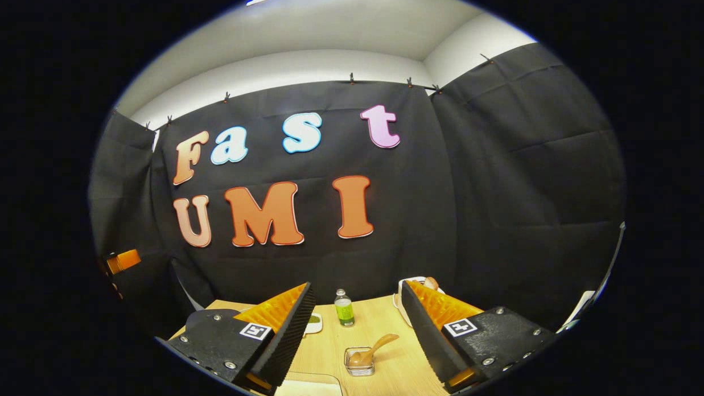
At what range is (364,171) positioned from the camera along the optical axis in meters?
0.821

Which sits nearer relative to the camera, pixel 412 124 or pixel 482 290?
pixel 482 290

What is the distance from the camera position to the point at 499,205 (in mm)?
608

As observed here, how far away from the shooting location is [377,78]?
89.1 cm

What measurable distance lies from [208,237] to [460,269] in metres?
1.372

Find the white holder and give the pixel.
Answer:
[397,301]

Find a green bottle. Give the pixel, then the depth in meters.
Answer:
[345, 308], 0.526 meters

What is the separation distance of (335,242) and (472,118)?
988 mm

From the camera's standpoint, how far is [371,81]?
2.819 feet

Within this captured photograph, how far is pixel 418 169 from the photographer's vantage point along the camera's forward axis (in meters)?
0.860

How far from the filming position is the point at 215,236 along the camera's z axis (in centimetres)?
71.4

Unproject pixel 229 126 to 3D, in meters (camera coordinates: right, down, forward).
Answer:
(-0.660, -0.443, 0.744)

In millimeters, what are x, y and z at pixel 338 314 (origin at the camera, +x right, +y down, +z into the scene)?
(-50, 481, 531)

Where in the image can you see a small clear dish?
[359, 361]

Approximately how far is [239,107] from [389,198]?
39.28 inches

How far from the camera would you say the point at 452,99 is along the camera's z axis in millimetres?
801

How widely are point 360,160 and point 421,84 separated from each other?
32.27 inches

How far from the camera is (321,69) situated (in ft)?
2.787

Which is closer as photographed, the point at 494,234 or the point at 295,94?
the point at 494,234

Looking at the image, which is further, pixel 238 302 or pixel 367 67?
pixel 367 67

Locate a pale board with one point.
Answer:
(307,387)
